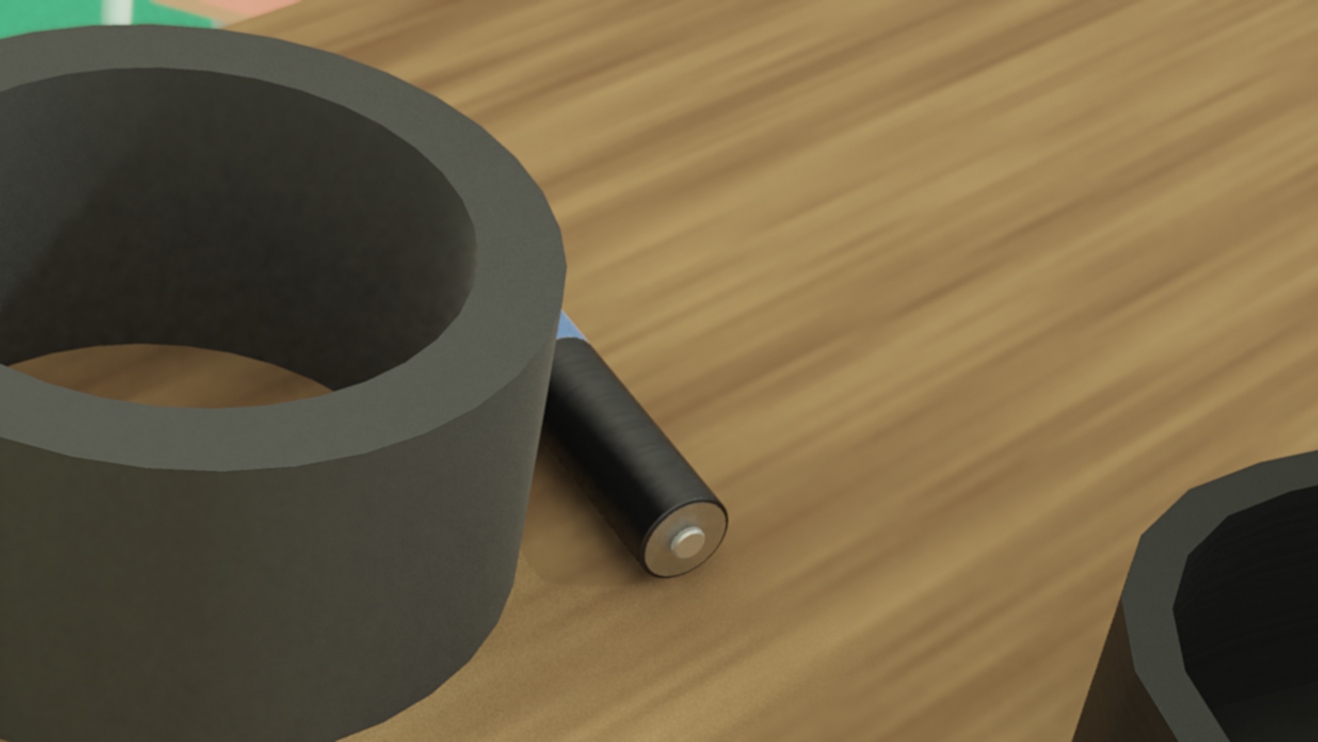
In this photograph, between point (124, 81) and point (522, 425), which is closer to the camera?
point (522, 425)

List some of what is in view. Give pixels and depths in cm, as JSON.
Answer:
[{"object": "battery", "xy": [627, 462], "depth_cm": 41.3}]

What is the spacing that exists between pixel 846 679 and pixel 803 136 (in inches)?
5.45

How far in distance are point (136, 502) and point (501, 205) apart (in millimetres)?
75

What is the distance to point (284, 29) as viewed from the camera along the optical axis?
515 mm

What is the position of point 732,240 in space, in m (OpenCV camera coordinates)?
(0.012, -0.021, 0.485)

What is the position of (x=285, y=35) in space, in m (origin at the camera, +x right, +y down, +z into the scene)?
(-0.065, -0.058, 0.514)

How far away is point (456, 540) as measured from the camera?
0.373m

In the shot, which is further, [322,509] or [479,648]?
[479,648]

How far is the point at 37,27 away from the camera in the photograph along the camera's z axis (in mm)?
2195

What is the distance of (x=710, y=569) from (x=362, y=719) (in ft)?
0.202

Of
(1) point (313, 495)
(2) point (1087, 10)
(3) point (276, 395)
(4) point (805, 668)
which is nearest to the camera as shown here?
(1) point (313, 495)

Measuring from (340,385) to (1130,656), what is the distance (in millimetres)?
136

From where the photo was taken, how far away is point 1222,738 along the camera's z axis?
342 mm

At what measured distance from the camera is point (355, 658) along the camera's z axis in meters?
0.371

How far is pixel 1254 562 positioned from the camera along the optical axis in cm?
38.9

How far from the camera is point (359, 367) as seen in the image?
43.0 centimetres

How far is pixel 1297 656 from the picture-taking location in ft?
1.340
